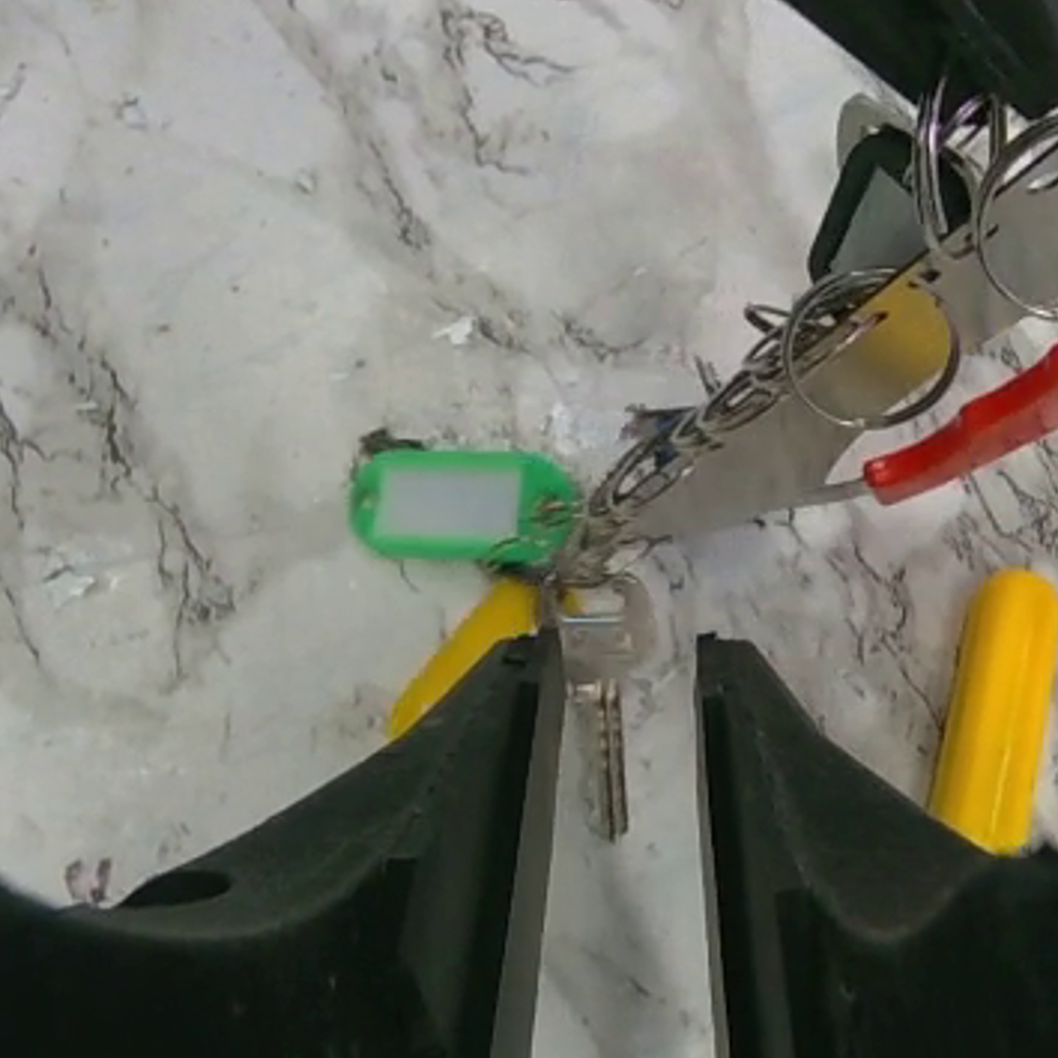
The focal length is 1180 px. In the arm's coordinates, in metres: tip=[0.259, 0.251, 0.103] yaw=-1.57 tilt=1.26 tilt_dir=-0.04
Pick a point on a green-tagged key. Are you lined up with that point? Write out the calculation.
Green-tagged key: pixel (497, 509)
Where the gripper would land if lowered vertically: (590, 787)
Offset right in the picture ≈ -0.020 m
Offset up in the picture ≈ 0.053 m
Picture right, in the arm's axes = (cos(yaw), sin(yaw)) = (cos(-1.57), sin(-1.57)) = (0.001, -1.000)
Picture up, in the arm's axes = (-sin(yaw), cos(yaw)) = (1.000, 0.001)
Move = offset right * picture right + offset up * picture up = -0.020 * (0.001, -1.000) + 0.053 * (1.000, 0.001) = (0.053, 0.020) m
Goal = tip + move = (0.259, 0.251) + (0.053, 0.020) = (0.312, 0.271) m
Length of the move = sqrt(0.053^2 + 0.020^2) = 0.057 m
Lined up (within 0.02 m)? 0.057 >= 0.02, so no
